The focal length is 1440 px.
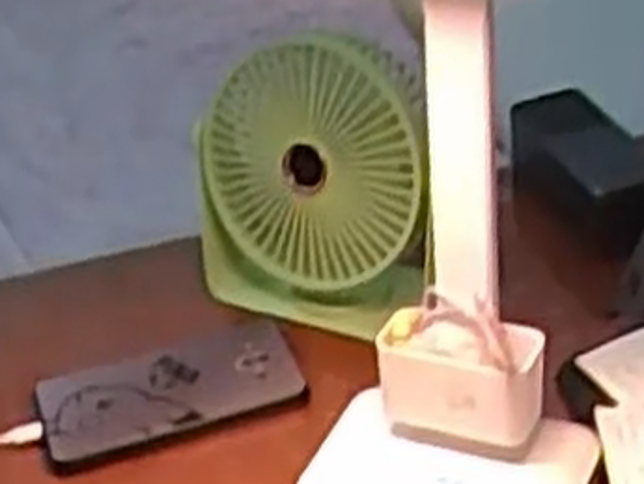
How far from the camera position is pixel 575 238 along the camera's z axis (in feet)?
2.892

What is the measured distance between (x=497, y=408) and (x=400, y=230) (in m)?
0.145

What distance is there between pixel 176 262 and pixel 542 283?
0.248m

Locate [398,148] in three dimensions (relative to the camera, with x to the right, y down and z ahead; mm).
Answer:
(42, -51, 792)

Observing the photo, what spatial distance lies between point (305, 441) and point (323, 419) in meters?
0.017

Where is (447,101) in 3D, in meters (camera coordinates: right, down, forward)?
(0.052, -0.058, 0.608)

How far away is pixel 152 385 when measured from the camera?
2.772 feet

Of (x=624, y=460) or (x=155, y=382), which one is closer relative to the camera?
(x=624, y=460)

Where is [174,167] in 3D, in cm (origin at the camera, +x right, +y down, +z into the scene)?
(-16.1, -8.1, 158.5)

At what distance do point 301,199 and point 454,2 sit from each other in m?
0.249

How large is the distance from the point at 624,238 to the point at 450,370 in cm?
20.0

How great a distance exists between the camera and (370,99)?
802mm

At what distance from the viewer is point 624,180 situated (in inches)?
35.71

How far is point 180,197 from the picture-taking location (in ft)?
5.142

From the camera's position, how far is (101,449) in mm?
812

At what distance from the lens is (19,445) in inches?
32.77

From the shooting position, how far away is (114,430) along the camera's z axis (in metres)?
0.815

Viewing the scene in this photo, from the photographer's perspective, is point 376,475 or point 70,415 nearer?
point 376,475

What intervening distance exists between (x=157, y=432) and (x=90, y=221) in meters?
0.825

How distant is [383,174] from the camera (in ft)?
2.652
